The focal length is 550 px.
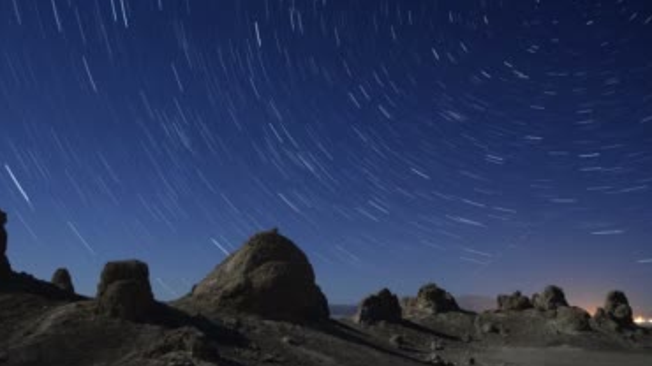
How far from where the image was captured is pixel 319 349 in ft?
120

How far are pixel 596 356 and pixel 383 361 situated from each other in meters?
30.5

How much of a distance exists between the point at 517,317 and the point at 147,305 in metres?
53.6

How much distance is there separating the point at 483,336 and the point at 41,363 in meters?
52.4

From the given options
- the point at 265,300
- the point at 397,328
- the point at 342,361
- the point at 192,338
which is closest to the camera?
the point at 192,338

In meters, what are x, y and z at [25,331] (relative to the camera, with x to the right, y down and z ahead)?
(-17.74, 8.81, 30.68)

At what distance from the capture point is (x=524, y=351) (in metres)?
59.5

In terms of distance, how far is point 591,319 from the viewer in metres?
70.2

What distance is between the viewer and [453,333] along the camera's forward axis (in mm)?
67256

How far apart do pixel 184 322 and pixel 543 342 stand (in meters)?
46.1

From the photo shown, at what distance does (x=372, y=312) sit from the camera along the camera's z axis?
62.3 metres

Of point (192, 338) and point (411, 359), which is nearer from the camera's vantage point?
point (192, 338)

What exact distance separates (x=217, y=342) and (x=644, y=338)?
190 ft

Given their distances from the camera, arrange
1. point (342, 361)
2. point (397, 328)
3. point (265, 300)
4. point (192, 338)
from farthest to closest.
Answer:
point (397, 328) > point (265, 300) > point (342, 361) > point (192, 338)

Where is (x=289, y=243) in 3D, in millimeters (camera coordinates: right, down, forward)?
(-3468, 5828, 51563)

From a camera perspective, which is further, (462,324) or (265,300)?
(462,324)

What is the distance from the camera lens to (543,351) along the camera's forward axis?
5954cm

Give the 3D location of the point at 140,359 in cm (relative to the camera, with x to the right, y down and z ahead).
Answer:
(-969, 926, 2749)

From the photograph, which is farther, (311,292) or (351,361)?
(311,292)

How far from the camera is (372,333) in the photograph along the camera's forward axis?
55794 mm

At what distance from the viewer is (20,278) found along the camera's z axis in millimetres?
41430

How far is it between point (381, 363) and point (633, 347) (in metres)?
40.6

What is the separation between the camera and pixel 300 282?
46.6 metres
